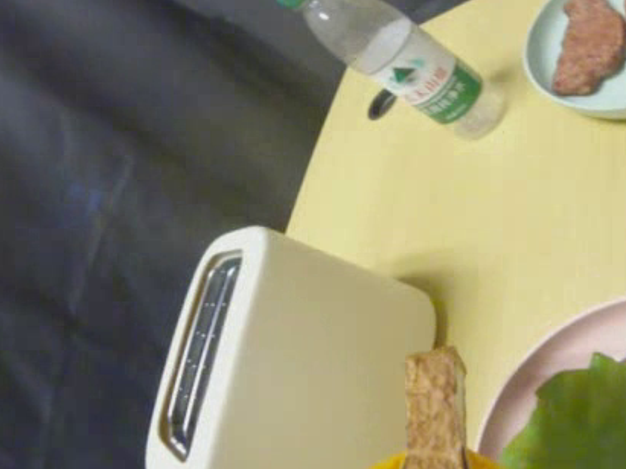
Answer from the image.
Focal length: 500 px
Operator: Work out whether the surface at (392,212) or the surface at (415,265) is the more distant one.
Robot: The surface at (392,212)
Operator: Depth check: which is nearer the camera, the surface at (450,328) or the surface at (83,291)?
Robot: The surface at (450,328)
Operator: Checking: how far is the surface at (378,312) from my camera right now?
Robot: 33 cm
